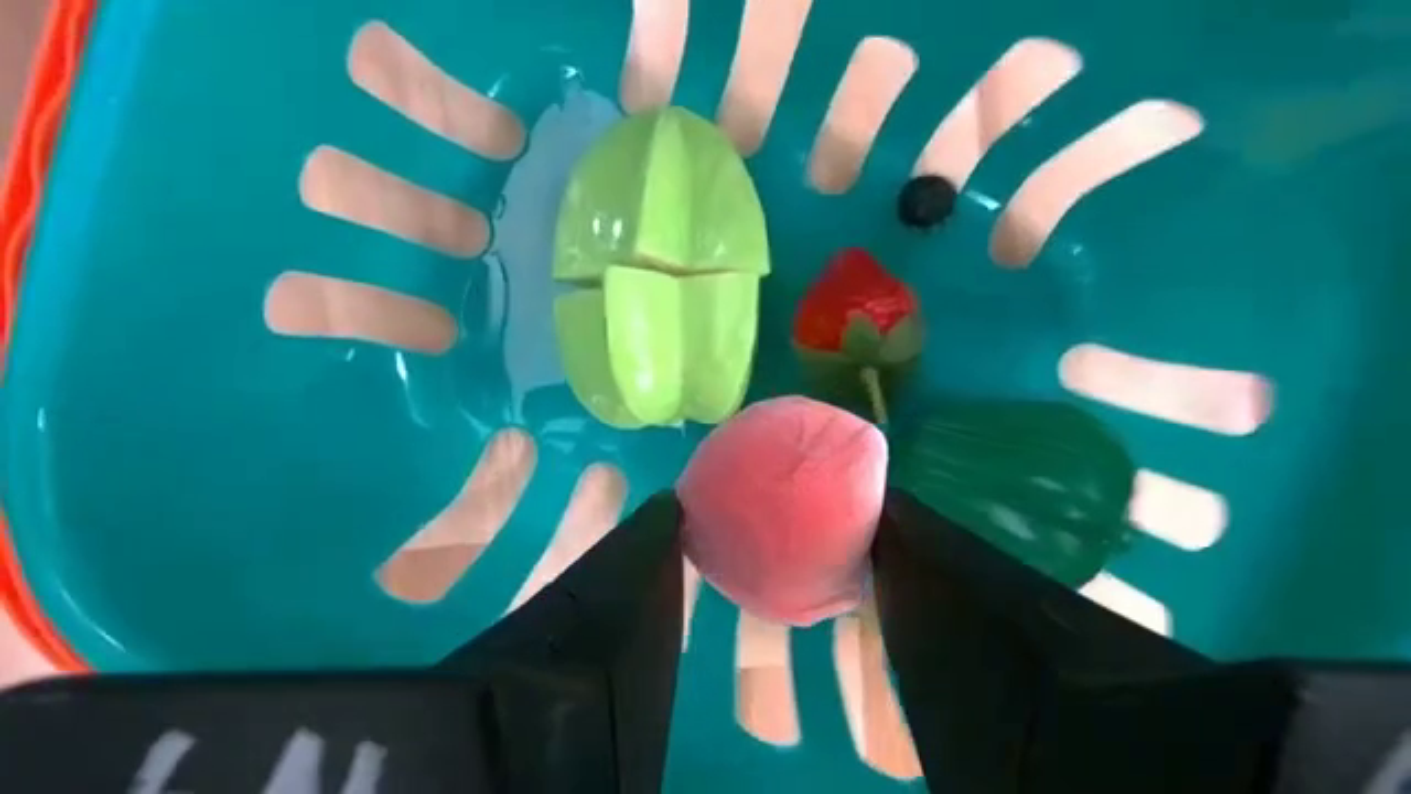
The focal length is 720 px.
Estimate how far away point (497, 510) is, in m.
0.191
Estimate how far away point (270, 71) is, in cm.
12.0
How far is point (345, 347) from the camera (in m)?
0.163
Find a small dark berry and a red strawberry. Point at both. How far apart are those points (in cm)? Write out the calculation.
Small dark berry: pixel (927, 204), depth ≈ 17.9 cm
Red strawberry: pixel (858, 312), depth ≈ 16.1 cm
Gap across the image ≈ 3.6 cm
Depth gap = 17.9 - 16.1 = 1.8 cm
Distance = √(gap across the image² + depth gap²) = √(3.6² + 1.8²) = 4.0 cm
